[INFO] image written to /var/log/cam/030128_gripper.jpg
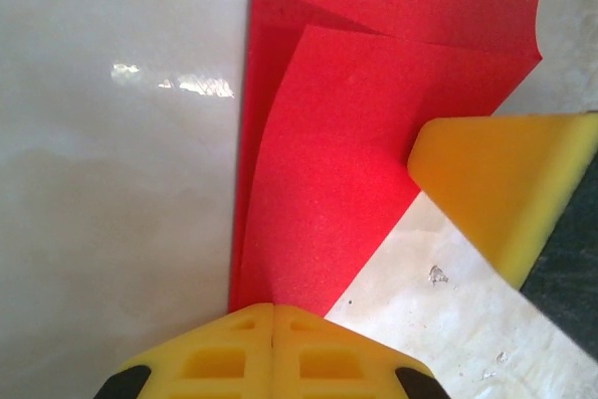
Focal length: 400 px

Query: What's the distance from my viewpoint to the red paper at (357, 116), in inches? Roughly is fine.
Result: 4
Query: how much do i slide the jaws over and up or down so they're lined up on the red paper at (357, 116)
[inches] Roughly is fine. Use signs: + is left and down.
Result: -1, -2
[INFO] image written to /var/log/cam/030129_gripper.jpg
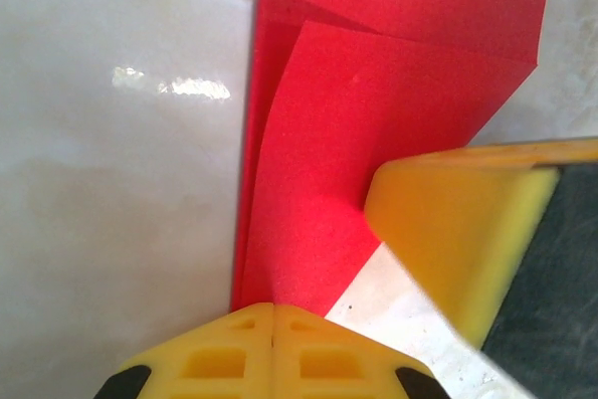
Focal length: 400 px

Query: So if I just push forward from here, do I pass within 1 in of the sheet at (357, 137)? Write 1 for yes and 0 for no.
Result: 0
